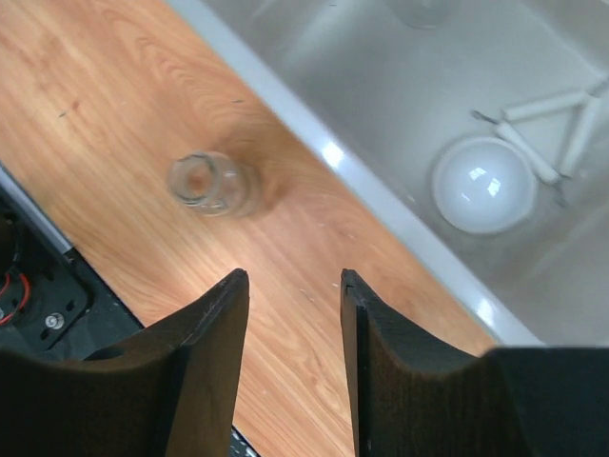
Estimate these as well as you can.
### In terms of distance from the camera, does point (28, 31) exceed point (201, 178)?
Yes

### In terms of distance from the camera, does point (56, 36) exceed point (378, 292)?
Yes

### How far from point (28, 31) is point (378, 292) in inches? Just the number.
15.2

